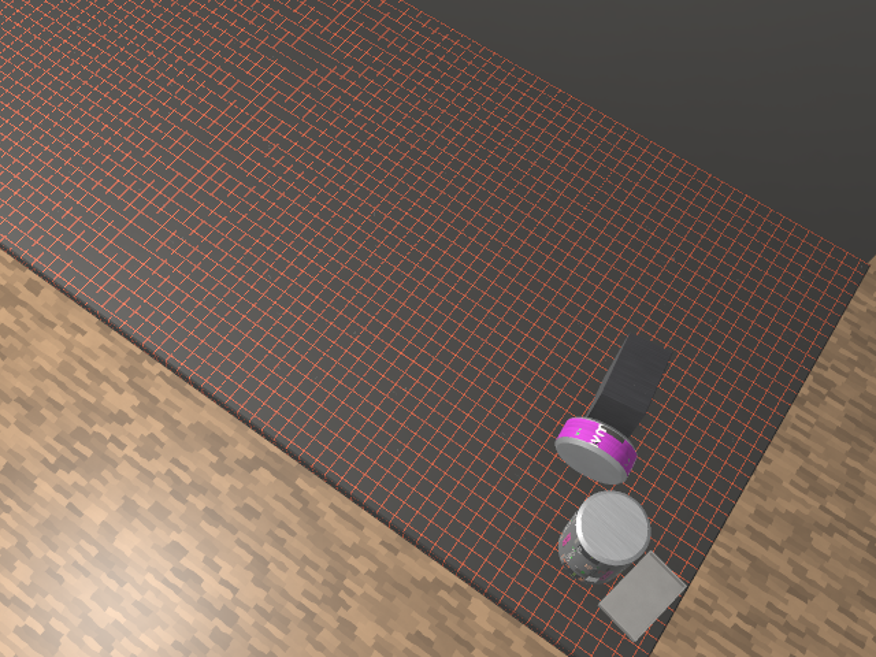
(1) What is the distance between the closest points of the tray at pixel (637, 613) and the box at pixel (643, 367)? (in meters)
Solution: 0.113 m
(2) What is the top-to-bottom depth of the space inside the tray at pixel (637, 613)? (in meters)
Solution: 0.008 m
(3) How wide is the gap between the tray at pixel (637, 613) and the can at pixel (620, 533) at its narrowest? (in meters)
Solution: 0.007 m
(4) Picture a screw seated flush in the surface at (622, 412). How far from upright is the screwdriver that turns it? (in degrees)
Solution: 90°
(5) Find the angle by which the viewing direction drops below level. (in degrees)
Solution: 65°
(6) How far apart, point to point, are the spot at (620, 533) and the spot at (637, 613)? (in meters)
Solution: 0.129 m
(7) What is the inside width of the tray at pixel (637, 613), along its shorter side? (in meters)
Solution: 0.048 m
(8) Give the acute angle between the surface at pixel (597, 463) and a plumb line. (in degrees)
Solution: 1°
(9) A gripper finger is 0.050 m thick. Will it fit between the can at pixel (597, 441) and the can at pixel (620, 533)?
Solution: nope
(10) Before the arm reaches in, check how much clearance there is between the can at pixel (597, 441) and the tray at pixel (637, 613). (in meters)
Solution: 0.077 m
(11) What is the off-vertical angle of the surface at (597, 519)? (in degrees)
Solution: 90°
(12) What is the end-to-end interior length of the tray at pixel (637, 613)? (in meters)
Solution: 0.079 m
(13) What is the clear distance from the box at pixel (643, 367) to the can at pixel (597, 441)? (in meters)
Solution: 0.005 m
